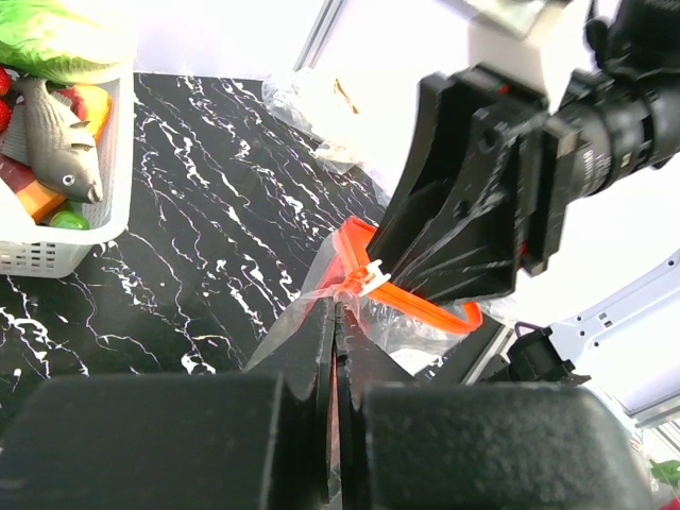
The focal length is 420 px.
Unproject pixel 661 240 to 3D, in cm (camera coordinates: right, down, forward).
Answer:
(51.9, -3.0, 66.4)

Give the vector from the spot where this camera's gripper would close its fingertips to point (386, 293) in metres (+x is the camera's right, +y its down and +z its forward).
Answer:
(0.023, -0.003, 0.043)

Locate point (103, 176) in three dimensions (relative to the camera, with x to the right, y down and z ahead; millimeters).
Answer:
(-248, -85, 428)

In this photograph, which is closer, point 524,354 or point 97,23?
point 97,23

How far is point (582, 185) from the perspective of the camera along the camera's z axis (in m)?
0.20

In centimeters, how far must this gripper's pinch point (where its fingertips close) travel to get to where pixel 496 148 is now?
9.0

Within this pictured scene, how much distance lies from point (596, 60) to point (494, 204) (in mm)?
101

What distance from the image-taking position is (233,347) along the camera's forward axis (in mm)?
456

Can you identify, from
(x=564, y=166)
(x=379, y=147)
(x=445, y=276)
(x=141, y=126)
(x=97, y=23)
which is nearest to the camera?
(x=564, y=166)

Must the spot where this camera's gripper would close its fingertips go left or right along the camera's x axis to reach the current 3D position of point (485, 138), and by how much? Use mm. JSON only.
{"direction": "right", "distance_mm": 60}

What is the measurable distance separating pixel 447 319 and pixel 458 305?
0.072 ft

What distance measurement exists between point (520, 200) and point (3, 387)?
0.40 metres

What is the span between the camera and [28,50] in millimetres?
416

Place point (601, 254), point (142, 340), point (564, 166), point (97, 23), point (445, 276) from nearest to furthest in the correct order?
point (564, 166)
point (445, 276)
point (142, 340)
point (97, 23)
point (601, 254)

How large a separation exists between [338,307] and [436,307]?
87mm

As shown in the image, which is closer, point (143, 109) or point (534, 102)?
point (534, 102)

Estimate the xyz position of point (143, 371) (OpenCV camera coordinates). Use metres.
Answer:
(-0.188, 0.107, 0.391)

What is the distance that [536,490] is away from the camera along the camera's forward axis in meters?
0.03

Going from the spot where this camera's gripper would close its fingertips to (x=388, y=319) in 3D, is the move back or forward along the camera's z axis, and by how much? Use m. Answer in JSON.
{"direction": "forward", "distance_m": 0.056}

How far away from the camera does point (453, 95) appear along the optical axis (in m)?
0.19

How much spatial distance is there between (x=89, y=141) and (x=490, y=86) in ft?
1.26

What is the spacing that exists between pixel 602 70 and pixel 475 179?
9.8 cm

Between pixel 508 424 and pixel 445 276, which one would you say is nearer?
pixel 508 424

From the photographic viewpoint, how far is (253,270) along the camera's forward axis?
54.7cm

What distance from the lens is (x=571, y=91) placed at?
19.8 cm

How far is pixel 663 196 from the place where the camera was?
2.118 feet

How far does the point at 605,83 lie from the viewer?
0.20 m
